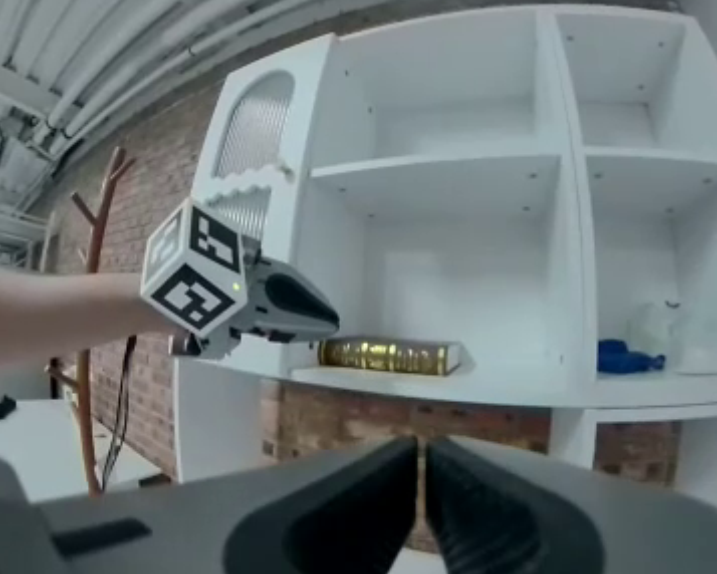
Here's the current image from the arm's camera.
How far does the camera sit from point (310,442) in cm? 77
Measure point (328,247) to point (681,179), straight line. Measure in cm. 60
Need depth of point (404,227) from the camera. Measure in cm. 65
